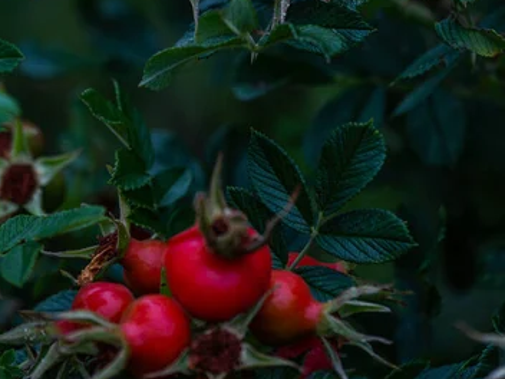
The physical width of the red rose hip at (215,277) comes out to 0.022 m.
